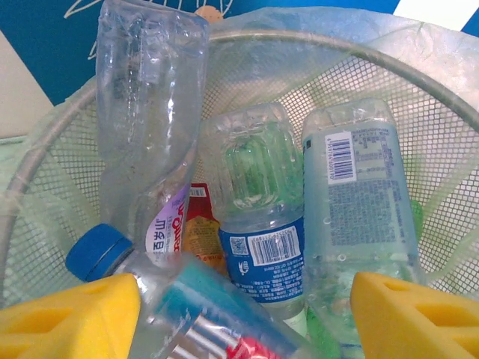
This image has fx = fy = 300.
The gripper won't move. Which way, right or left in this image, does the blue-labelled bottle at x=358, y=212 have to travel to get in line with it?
left
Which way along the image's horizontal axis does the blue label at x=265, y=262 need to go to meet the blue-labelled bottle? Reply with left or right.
right
